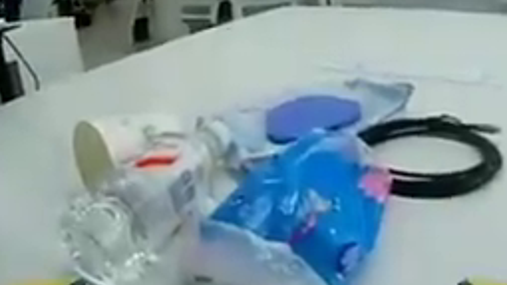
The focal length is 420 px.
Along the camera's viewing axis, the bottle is 24.9 cm out.
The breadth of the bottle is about 5.5 cm.
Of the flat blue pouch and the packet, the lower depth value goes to the packet.
